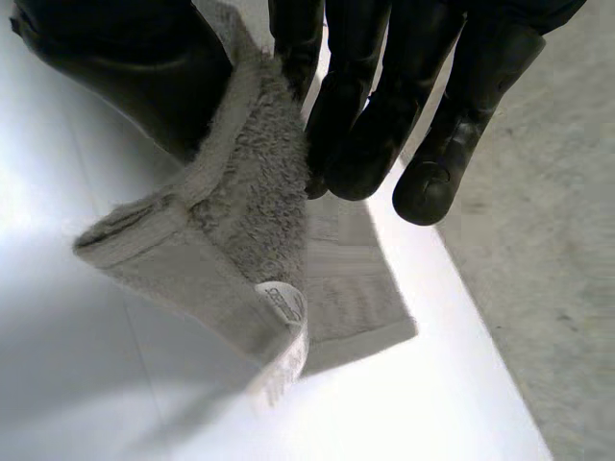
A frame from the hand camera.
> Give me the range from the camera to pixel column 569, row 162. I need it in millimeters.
Approximately 524 millimeters.
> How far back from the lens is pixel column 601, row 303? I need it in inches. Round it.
Approximately 20 inches.
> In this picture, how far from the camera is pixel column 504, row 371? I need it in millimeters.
Approximately 580 millimeters.
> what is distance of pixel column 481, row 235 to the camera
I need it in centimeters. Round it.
Approximately 60 centimeters.
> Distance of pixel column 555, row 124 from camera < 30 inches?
Yes.
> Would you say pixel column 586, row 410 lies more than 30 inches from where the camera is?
No.
